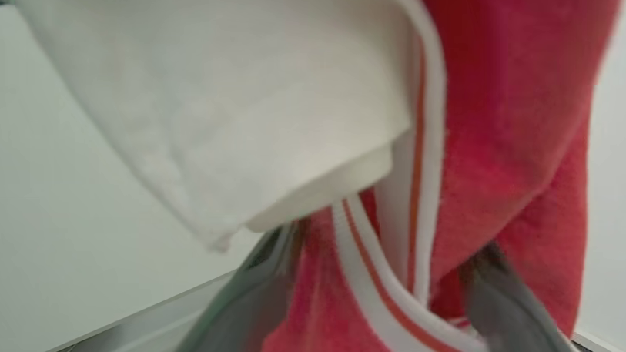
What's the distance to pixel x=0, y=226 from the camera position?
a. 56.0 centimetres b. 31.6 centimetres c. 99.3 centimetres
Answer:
a. 56.0 centimetres
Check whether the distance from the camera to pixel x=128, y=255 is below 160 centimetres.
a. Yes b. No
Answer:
a. Yes
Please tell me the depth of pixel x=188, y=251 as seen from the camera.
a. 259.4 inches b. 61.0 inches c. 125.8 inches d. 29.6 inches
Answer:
d. 29.6 inches
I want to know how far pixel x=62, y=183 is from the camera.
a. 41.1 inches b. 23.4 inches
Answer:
b. 23.4 inches
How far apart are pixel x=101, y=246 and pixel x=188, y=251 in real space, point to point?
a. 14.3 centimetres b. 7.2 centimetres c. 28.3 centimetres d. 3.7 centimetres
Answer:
a. 14.3 centimetres
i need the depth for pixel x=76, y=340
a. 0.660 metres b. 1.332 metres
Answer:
a. 0.660 metres
